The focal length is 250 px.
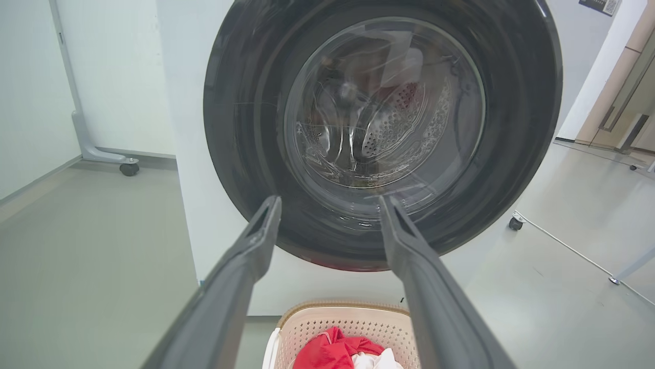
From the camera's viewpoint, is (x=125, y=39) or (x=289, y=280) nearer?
(x=289, y=280)

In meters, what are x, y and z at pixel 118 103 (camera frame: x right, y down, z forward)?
(-0.840, -0.370, 0.969)

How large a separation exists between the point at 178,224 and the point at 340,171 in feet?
2.284

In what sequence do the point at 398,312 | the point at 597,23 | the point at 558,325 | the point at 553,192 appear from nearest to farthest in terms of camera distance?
the point at 597,23
the point at 398,312
the point at 558,325
the point at 553,192

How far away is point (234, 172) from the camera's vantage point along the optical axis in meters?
0.366

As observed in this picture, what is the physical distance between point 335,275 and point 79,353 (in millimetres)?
549

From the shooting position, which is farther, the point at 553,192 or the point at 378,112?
the point at 553,192

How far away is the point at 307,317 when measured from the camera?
1.594ft

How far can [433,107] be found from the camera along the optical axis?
15.02 inches

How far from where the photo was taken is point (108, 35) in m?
0.842

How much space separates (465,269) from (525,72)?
403 mm

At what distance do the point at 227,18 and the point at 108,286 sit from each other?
71.1cm

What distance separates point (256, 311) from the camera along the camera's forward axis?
0.562 metres

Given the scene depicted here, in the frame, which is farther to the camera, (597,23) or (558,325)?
(558,325)

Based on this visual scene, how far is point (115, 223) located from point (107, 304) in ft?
1.119

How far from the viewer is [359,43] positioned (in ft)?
1.005

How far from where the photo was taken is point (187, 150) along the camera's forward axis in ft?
1.221

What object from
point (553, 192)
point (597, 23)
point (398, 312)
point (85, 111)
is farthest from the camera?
point (553, 192)

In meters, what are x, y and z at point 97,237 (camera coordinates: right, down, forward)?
(-0.707, 0.129, 0.739)

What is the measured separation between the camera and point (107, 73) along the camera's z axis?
2.981ft

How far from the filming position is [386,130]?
406 millimetres

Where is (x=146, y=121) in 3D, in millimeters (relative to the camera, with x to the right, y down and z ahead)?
(-753, -308, 1016)

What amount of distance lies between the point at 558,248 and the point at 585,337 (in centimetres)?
48.3
